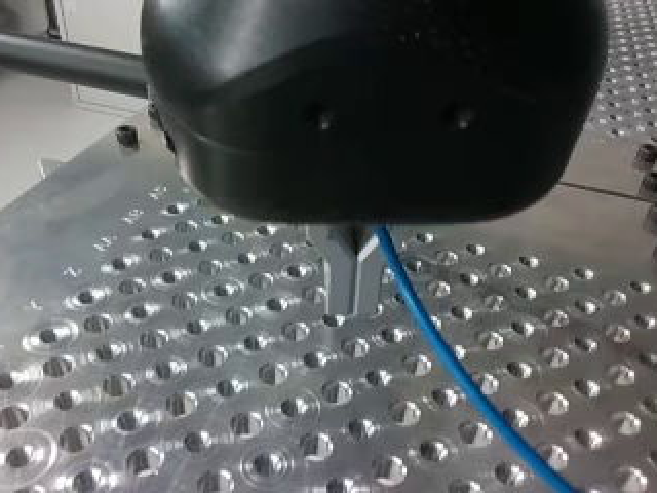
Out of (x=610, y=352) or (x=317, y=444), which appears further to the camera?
(x=610, y=352)

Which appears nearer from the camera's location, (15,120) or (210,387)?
(210,387)

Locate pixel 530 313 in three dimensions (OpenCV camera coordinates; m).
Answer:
(0.071, 0.024, 0.224)

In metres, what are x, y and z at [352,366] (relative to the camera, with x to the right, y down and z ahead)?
(0.007, 0.038, 0.197)

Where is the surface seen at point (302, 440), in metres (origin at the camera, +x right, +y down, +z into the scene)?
(-0.007, 0.054, 0.173)

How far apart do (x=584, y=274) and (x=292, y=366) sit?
0.409 feet

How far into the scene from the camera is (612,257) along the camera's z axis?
0.254 metres

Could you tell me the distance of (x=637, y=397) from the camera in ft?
0.640

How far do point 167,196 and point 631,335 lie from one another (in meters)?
0.188

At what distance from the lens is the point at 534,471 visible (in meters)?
0.168

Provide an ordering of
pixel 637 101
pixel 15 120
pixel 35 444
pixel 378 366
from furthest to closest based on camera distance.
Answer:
pixel 15 120
pixel 637 101
pixel 378 366
pixel 35 444

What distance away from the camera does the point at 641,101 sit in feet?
1.270

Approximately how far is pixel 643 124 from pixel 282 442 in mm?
294

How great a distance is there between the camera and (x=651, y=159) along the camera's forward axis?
323 millimetres

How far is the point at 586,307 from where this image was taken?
23.1 centimetres

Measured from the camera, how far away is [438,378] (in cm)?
19.5

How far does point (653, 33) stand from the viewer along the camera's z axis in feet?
1.634

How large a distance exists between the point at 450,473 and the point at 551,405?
0.139ft

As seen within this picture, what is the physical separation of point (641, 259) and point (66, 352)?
217 mm

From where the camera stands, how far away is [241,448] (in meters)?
0.170

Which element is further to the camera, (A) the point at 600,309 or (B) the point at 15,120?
(B) the point at 15,120

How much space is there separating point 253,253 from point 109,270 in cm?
5.3

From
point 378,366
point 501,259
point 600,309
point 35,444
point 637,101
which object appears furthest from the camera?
point 637,101
